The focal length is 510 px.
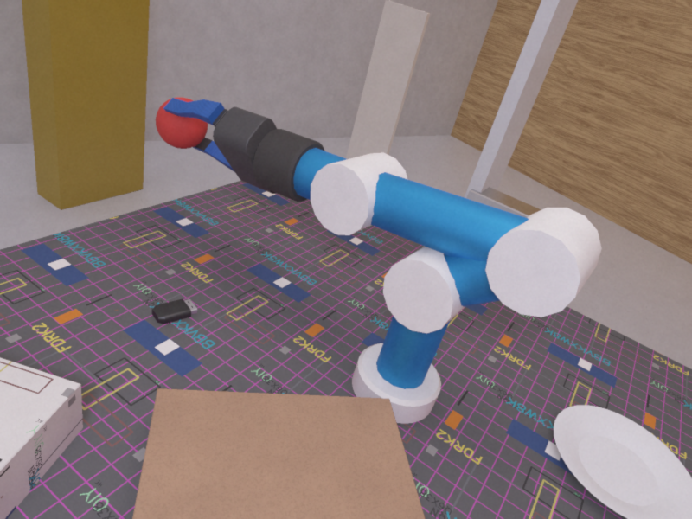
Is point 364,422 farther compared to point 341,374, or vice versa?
point 341,374

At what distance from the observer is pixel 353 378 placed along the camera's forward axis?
0.583 metres

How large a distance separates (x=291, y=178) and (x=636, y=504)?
0.503 meters

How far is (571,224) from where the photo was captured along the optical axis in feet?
1.388

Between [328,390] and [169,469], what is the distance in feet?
0.684

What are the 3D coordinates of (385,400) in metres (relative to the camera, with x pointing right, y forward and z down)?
(0.040, 0.518, 0.144)

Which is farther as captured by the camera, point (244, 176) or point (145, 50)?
point (145, 50)

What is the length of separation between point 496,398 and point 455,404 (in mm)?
63

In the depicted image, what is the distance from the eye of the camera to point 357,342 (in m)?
0.654

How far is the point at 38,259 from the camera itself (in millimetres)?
643

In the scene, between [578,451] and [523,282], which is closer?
[523,282]

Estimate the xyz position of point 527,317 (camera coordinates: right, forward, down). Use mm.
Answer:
(288, 805, 91)

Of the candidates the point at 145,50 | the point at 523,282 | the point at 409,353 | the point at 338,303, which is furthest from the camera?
the point at 145,50

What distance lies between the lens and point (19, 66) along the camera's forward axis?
2.246 metres

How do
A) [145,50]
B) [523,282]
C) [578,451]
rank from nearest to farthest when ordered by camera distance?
[523,282]
[578,451]
[145,50]

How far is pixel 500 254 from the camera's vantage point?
421 millimetres

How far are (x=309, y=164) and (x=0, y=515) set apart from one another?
0.401 metres

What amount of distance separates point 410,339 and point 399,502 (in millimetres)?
156

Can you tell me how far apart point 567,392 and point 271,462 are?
1.413 ft

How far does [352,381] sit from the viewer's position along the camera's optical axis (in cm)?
58.5

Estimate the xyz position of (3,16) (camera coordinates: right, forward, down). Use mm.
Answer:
(-1429, 2119, -1017)

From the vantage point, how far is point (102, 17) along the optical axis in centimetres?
179.6

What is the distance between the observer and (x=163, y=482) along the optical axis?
1.281 ft
